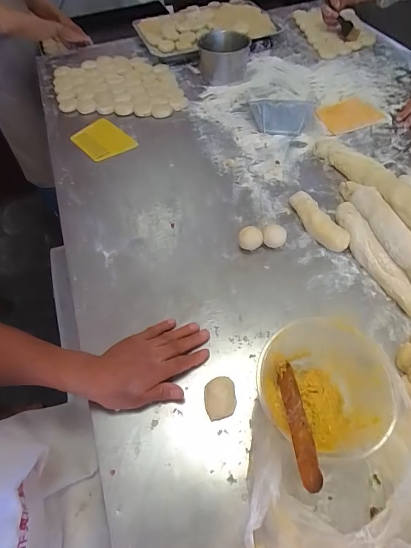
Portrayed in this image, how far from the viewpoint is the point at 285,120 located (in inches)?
32.45

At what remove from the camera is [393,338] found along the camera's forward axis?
0.521 metres

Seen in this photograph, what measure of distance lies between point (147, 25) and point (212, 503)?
53.97 inches

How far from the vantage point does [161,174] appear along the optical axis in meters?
0.786

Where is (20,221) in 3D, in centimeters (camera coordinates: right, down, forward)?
(-102.3, -28.7, 183.4)

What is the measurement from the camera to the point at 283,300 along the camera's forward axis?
1.877 feet

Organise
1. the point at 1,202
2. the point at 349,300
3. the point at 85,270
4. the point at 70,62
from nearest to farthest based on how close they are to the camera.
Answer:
the point at 349,300, the point at 85,270, the point at 70,62, the point at 1,202

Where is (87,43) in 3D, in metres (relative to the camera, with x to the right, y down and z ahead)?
(-0.429, -0.839, 1.220)

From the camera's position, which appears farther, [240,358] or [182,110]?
[182,110]

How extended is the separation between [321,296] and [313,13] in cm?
128.2

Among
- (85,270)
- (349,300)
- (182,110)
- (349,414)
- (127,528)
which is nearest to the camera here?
(127,528)

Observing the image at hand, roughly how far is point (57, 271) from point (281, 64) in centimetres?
134.0

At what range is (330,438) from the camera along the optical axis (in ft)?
1.354

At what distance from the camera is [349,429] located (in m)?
0.429

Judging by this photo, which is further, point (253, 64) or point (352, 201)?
point (253, 64)

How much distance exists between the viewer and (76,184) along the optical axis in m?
0.765

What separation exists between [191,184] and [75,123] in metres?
0.439

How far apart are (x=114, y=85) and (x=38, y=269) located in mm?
1238

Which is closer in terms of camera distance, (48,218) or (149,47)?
(149,47)

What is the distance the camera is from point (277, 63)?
3.552ft

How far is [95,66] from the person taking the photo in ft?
3.448

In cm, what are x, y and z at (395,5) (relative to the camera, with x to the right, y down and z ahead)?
(70.6, -99.9, 124.0)

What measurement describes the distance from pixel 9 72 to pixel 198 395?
134.8 centimetres
